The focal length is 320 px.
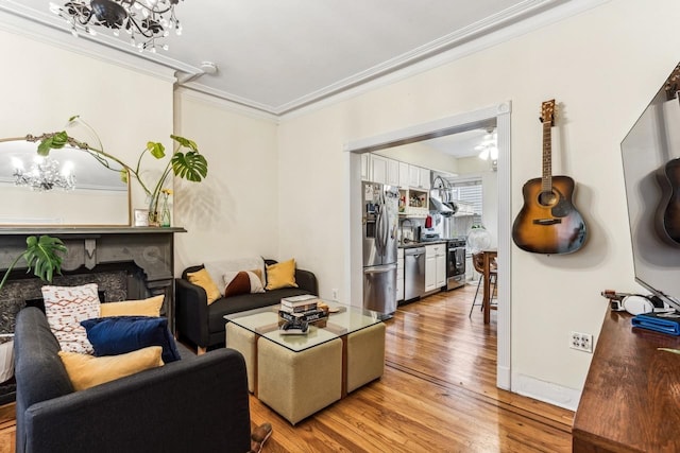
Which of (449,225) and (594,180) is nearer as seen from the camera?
(594,180)

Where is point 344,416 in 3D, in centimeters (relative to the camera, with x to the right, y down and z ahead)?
(3, 123, 210)

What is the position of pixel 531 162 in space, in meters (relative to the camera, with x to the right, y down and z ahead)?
(1.37, -0.46, 2.33)

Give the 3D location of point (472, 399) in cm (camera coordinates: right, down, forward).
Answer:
(94, 123, 230)

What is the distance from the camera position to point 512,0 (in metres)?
2.22

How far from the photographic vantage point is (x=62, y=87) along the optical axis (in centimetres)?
262

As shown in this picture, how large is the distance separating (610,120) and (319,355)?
7.80 feet

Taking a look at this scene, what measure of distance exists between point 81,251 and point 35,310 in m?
0.64

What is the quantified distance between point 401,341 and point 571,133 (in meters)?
2.41

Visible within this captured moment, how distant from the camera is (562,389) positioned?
2199 millimetres

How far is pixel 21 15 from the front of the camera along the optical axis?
7.71 feet

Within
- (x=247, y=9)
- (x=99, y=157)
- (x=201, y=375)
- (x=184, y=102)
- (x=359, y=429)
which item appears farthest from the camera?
(x=184, y=102)

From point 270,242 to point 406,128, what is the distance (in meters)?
2.36

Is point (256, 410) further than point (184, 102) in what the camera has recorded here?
No

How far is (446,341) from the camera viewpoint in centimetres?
341

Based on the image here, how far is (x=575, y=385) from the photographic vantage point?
7.10 ft

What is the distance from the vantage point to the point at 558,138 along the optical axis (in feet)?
7.27

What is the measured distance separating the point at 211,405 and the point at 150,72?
3062 millimetres

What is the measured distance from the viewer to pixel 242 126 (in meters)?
4.10

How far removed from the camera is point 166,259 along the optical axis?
9.75 ft

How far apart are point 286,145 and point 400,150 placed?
1932mm

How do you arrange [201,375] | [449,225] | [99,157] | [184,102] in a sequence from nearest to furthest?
[201,375] → [99,157] → [184,102] → [449,225]

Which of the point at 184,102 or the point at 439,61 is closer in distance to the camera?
the point at 439,61
